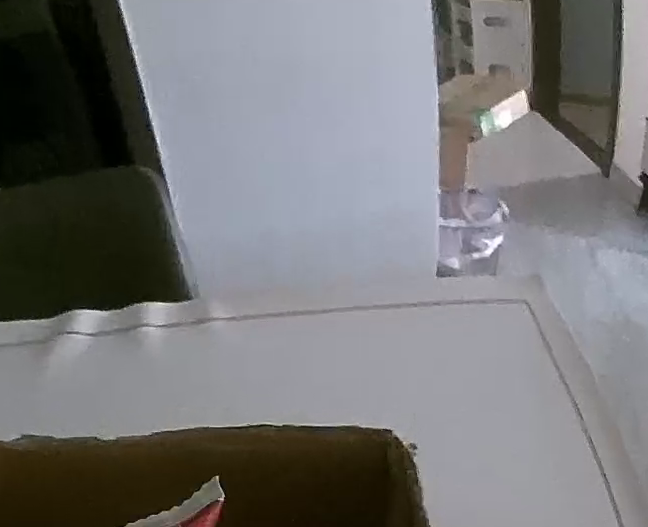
the point at <80, 338> depth beyond the point at <461, 525>: 17.1 cm
farther from camera (the point at <341, 488> vs the point at <431, 455>): The point at <431, 455>
the point at <405, 124> distance from the point at <341, 488>: 113.5 cm
the point at <234, 395> distance from viewpoint: 45.2 cm
the point at <405, 124> camera depth: 128.7 cm
measured depth of the point at <324, 433>: 22.2 cm
